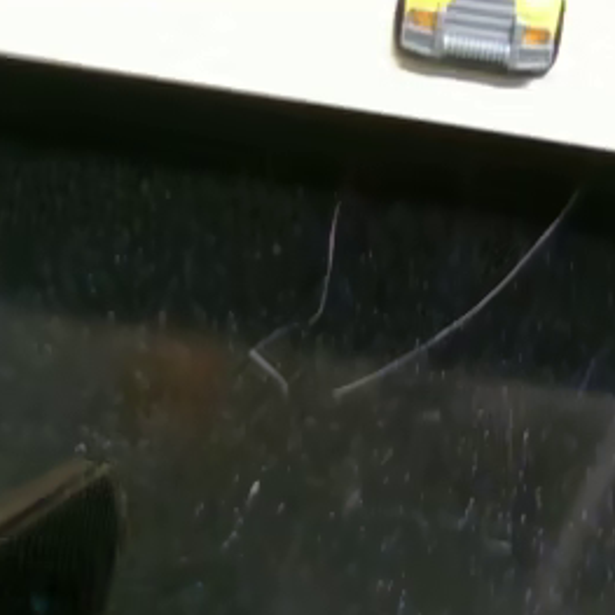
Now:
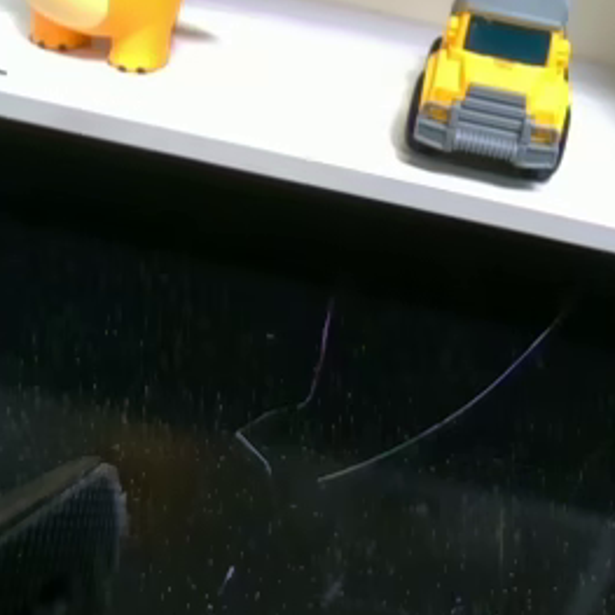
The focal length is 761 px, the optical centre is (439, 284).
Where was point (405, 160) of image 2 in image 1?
[398, 64]
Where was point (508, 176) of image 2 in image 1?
[503, 76]
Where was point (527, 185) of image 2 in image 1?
[523, 83]
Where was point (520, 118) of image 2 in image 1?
[510, 17]
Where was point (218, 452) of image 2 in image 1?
[235, 372]
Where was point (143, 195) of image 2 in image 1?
[139, 108]
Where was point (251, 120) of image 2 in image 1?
[232, 35]
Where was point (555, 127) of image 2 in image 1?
[548, 25]
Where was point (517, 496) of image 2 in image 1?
[526, 397]
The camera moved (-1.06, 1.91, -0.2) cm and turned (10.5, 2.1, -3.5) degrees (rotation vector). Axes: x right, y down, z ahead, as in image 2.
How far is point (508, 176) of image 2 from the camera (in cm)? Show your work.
Same point in image 1: (503, 76)
Lens distortion: small
Without the rotation = (503, 76) rotated by (-10.5, -2.1, 3.5) degrees = (481, 224)
Parallax in y = 224 - 176 = 48 px
Pixels from centre = 224 - 284 = -60 px
Depth = (focal length × move down - pixels from centre × move ahead) / parallax = (761 × 1.91 - (-60) × (-0.2)) / 48 = (1453.51 - 12) / 48 = 1441.51 / 48 = 30.0 cm
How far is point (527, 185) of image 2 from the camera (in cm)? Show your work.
Same point in image 1: (523, 83)
Lens distortion: small
Without the rotation = (523, 83) rotated by (-10.5, -2.1, 3.5) degrees = (500, 232)
Parallax in y = 232 - 185 = 47 px
Pixels from centre = 232 - 284 = -52 px
Depth = (focal length × move down - pixels from centre × move ahead) / parallax = (761 × 1.91 - (-52) × (-0.2)) / 47 = (1453.51 - 10.4) / 47 = 1443.11 / 47 = 30.7 cm
